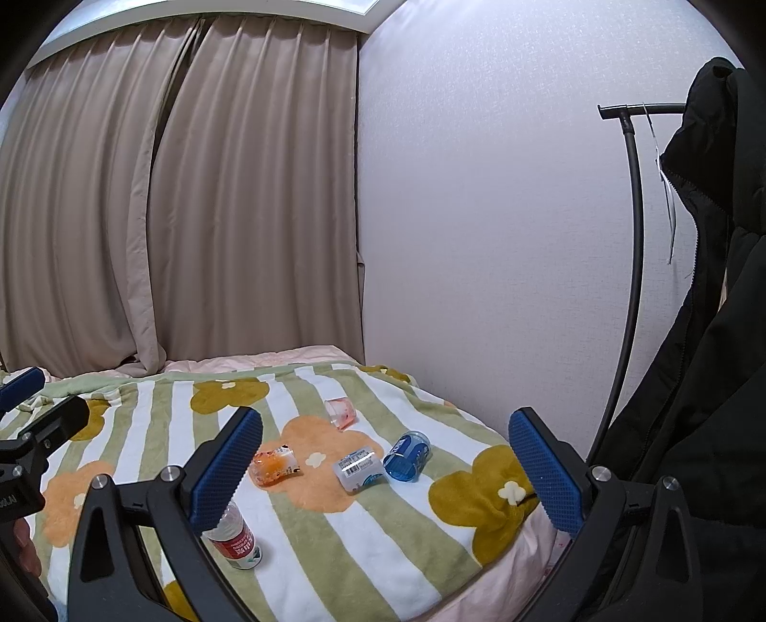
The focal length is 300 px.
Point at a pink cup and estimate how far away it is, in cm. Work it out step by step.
Pixel: (341, 411)
Endpoints: (336, 398), (347, 428)
Span in pixels = √((347 − 336)² + (428 − 398)²) = 32 px
Physical span ≈ 7.1 cm
Distance from the camera = focal length × physical span ÷ span in pixels = 300 × 7.1 ÷ 32 = 66.6 cm
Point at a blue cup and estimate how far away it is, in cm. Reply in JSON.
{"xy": [407, 454], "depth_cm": 47.0}
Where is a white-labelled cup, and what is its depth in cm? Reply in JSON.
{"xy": [359, 471], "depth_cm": 43.3}
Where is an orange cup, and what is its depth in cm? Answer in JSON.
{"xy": [275, 466], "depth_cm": 44.9}
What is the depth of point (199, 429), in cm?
57.1
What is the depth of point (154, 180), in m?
0.798
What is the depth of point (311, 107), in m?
1.130
